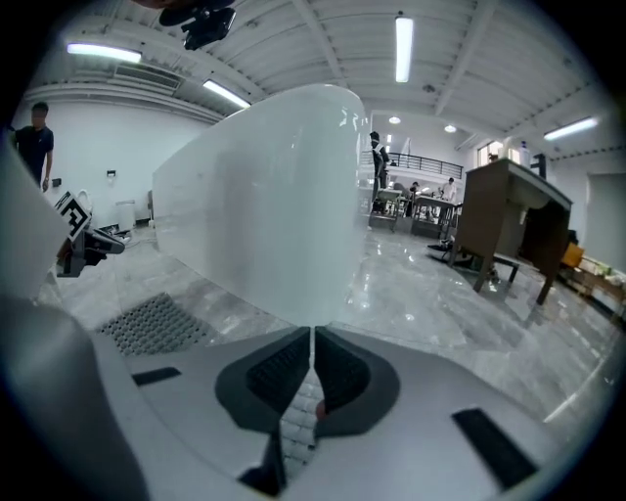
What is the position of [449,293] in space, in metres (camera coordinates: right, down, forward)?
(0.659, 0.201, 0.570)

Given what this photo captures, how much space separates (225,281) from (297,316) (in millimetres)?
293

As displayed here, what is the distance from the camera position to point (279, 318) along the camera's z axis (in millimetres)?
391

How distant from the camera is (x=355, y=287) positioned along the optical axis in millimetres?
612

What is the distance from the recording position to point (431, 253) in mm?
1090

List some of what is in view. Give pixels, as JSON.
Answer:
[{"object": "mat", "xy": [152, 323]}, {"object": "dark wooden desk", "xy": [510, 225]}]

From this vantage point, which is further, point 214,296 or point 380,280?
point 380,280

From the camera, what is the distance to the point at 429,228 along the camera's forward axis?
8.486 ft

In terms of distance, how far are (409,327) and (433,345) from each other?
0.304 ft

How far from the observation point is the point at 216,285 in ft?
1.67

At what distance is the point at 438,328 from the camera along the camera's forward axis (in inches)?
14.16

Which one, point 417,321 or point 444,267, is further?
point 444,267

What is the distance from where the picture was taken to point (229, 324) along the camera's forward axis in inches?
13.68

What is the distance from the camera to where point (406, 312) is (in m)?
0.45

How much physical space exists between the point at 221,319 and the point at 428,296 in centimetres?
79.1

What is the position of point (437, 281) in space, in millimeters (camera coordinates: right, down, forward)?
(690, 164, 692)

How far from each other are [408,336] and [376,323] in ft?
0.33
